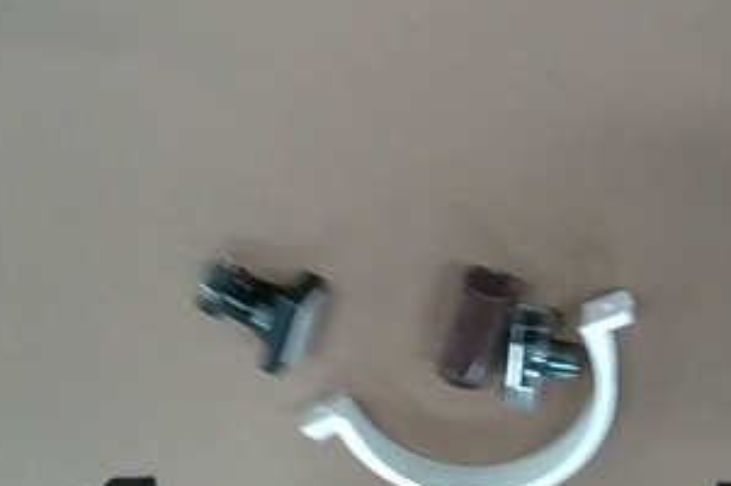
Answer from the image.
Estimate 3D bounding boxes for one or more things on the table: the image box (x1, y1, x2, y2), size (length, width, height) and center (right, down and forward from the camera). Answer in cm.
- dark brown cylinder: [437, 267, 525, 389]; [6.1, 3.1, 2.5]; [6.2, 4.4, 50.9] cm
- black metal bolt: [197, 260, 330, 374]; [6.5, 4.8, 2.9]; [-5.4, 3.0, 52.6] cm
- black metal bolt: [505, 304, 583, 411]; [5.7, 3.8, 1.6]; [9.8, 6.0, 51.3] cm

